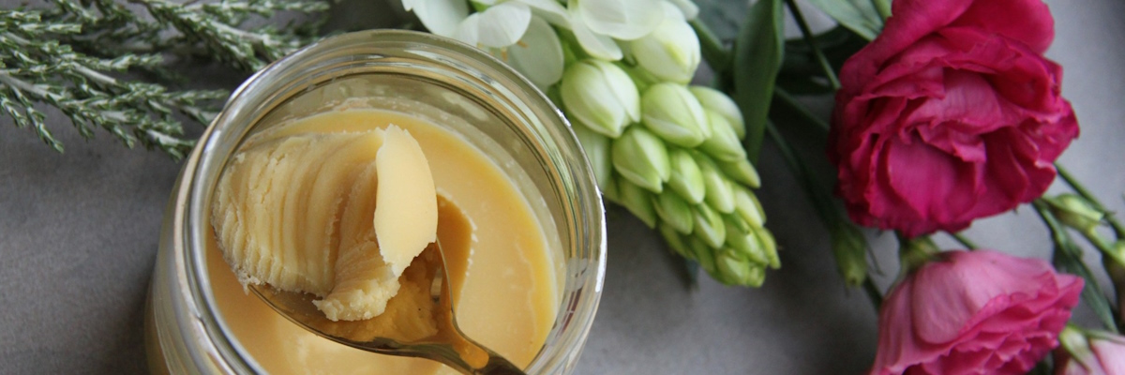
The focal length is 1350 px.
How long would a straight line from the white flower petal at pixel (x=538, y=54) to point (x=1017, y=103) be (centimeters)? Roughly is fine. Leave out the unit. 10
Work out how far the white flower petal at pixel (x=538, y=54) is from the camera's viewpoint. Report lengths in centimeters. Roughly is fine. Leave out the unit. 28
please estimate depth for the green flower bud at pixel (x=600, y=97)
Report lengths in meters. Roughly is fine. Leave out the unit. 0.28
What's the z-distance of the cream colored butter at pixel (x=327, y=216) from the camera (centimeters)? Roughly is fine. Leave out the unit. 23
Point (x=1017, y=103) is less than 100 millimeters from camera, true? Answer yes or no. No
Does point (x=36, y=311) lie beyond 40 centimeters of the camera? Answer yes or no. No
